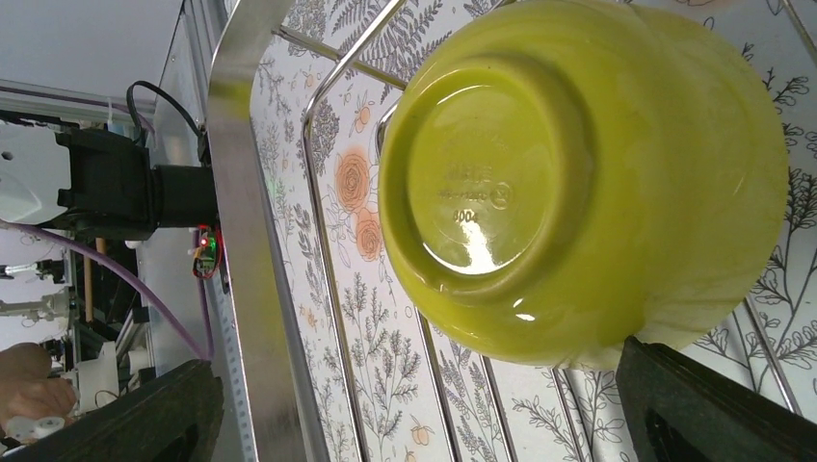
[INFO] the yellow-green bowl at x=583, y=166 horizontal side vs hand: right
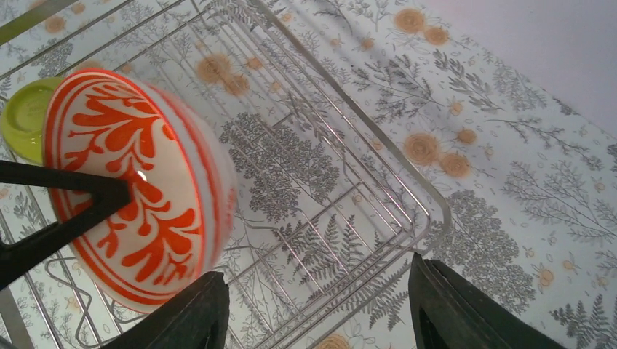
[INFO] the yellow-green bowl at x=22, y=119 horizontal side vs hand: left
